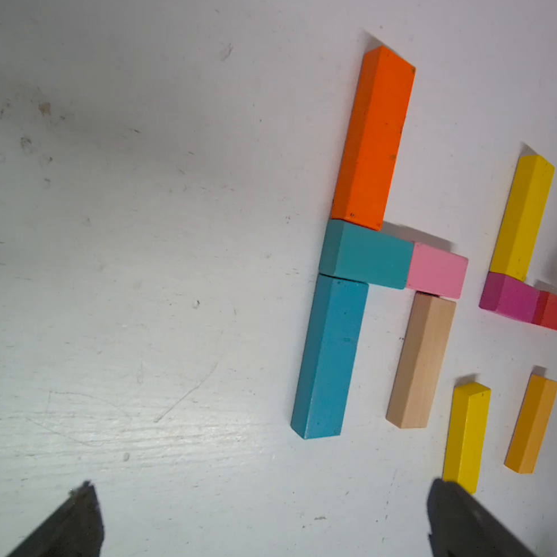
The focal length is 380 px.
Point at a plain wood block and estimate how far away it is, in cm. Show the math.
Location: (434, 311)
Opposite edges: (405, 428), (436, 296)
Size in pixels = √((436 − 405)² + (428 − 296)²) = 136 px
True size ≈ 8.9 cm
Depth = focal length × true size / size in pixels = 380 × 8.9 / 136 = 24.9 cm
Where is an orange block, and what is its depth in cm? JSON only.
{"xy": [385, 85], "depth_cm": 20.8}
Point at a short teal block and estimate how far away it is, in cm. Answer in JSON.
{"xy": [370, 257], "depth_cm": 22.2}
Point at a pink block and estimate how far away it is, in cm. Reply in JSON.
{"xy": [437, 269], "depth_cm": 25.5}
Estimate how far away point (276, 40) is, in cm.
18.5
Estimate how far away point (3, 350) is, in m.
0.151
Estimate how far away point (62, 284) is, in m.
0.157
